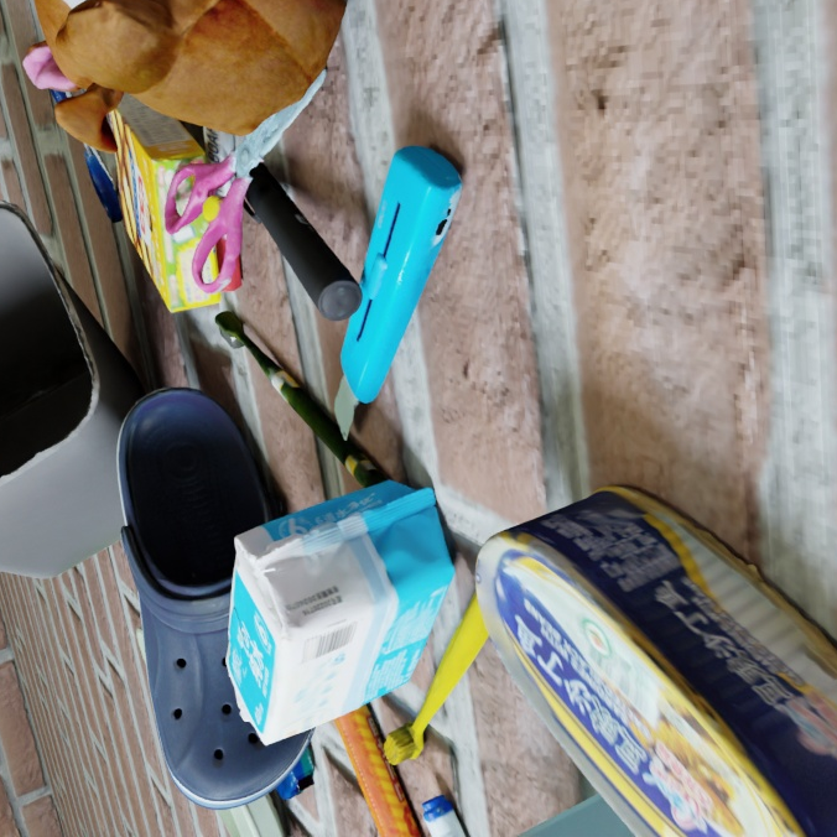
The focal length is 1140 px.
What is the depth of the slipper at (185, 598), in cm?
66.8
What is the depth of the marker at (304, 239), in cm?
51.6
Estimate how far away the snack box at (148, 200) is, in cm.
64.9
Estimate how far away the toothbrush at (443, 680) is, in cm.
53.4
